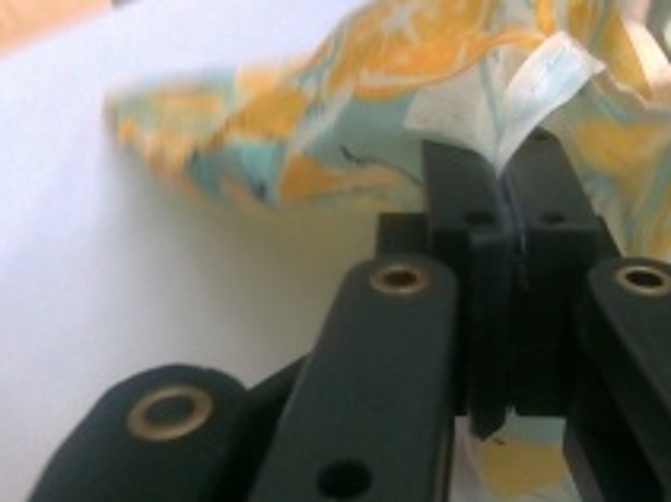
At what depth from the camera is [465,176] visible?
102mm

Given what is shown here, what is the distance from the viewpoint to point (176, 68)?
0.460 metres

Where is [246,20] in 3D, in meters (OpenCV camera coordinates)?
(-0.061, -0.165, 0.505)

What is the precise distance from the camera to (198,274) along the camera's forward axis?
0.354 metres

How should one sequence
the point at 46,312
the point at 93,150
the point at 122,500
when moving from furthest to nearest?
the point at 93,150
the point at 46,312
the point at 122,500

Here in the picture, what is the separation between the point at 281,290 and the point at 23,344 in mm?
114

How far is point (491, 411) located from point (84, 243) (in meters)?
0.305

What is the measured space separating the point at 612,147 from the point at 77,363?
0.252m

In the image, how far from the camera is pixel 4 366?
1.028ft

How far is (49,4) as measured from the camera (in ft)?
1.679

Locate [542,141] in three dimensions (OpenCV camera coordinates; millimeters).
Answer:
(35, -19, 114)

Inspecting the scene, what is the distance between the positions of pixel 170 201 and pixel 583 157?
274 mm

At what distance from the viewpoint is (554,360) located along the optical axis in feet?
0.294

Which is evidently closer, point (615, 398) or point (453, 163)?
point (615, 398)

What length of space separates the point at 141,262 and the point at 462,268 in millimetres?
288

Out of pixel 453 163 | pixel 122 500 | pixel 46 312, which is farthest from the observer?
pixel 46 312

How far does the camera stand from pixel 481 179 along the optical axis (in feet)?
0.328

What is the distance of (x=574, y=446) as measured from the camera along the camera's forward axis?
8.6cm

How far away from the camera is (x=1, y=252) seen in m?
0.351

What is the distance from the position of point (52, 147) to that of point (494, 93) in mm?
344

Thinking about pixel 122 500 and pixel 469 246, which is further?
pixel 469 246

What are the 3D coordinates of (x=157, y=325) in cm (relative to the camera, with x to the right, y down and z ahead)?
(-8.0, 3.4, 33.4)

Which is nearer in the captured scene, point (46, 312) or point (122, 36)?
point (46, 312)
